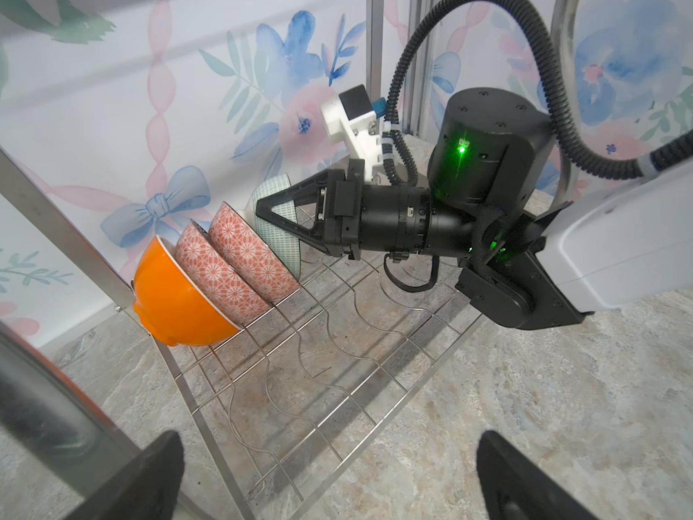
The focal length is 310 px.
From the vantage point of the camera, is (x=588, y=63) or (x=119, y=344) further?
(x=588, y=63)

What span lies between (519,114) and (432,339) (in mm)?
223

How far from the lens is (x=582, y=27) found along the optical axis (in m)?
0.420

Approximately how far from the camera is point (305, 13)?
1.408ft

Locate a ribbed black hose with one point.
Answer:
(407, 57)

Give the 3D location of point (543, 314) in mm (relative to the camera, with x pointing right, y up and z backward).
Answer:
(128, -34, -206)

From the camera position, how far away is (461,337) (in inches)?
13.40

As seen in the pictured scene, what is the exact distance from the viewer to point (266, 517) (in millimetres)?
248

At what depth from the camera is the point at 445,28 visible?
54.6 cm

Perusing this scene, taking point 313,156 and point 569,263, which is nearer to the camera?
point 569,263

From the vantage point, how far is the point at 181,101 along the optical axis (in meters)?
0.375

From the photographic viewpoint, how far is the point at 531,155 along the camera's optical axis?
182 mm

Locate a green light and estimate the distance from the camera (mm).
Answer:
(462,148), 197 mm

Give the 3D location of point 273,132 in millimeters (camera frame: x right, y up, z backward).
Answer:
(-115, 186, -479)

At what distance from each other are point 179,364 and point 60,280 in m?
0.193

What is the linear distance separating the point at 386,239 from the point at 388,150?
0.085m

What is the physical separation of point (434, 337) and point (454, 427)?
8.8 centimetres

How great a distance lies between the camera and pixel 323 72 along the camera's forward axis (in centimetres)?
49.0

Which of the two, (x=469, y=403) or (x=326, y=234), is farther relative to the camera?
(x=469, y=403)
